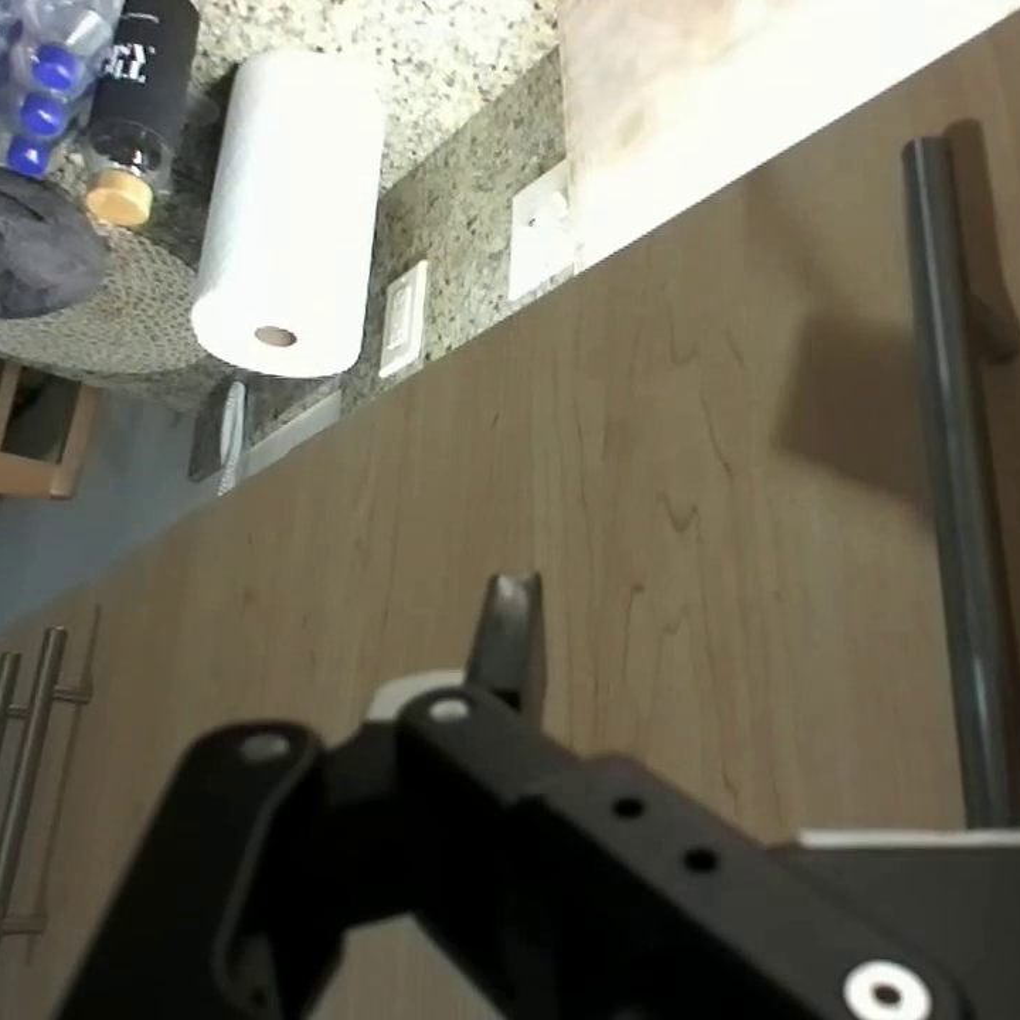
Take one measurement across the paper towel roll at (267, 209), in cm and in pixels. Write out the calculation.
Physical size ≈ 15.1 cm
Endpoints: (211, 201), (372, 224)
Size in the image = √((372 − 211)² + (224 − 201)²) = 163 px
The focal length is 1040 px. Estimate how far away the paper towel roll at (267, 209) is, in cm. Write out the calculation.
Distance from the camera = focal length × physical size ÷ size in the image = 1040 × 15.1 ÷ 163 = 96.3 cm
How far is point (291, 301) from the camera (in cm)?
96.7
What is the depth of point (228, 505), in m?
0.551
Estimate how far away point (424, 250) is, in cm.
113.5
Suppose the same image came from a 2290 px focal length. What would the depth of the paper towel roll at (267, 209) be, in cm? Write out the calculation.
Distance from the camera = focal length × physical size ÷ size in the image = 2290 × 15.1 ÷ 163 = 212.1 cm
